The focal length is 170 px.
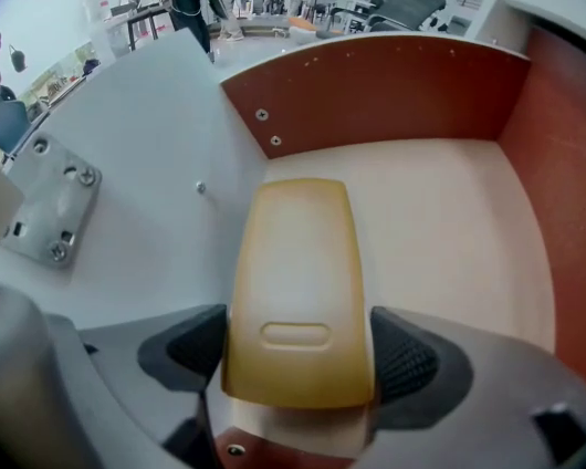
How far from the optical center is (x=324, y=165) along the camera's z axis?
16.4 centimetres

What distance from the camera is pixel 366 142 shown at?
0.505 feet

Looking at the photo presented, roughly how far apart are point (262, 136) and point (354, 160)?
102 millimetres

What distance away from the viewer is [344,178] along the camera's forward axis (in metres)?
0.152

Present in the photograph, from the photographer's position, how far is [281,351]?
71 mm

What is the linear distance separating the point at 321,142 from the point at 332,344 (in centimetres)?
17.8

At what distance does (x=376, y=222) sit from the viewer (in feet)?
0.420

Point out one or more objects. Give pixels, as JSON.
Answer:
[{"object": "tan oblong case", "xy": [299, 282]}, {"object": "drawer floor", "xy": [440, 236]}]

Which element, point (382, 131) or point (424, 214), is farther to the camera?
point (382, 131)

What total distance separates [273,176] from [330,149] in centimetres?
7.0

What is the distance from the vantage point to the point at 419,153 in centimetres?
13.2

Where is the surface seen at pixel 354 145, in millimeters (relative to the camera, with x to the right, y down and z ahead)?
(66, -96, 160)

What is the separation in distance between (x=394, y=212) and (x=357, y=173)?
53mm

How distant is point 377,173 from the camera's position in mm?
141

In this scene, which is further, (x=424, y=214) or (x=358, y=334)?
(x=424, y=214)

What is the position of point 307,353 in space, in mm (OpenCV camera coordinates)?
(7, 56, 70)

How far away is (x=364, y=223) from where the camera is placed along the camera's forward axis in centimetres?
13.1
